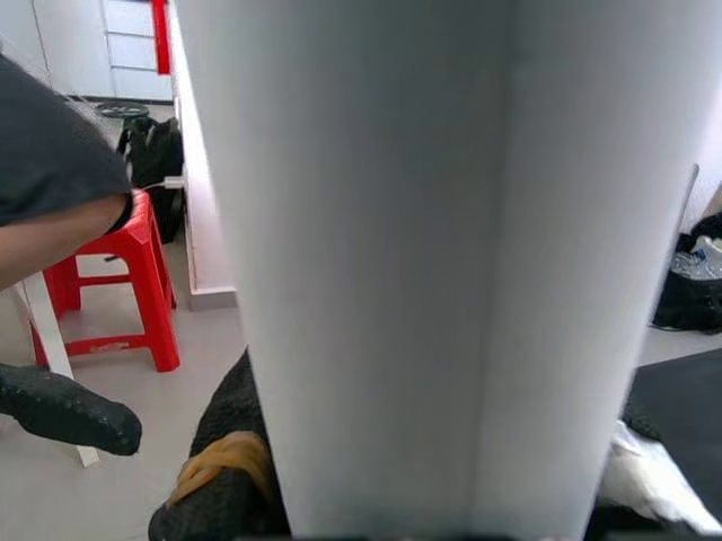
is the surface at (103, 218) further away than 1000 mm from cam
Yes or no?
No
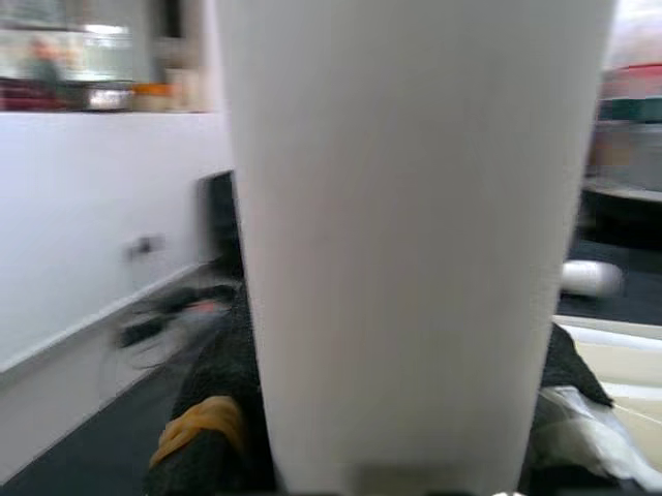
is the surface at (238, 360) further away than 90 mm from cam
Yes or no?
No
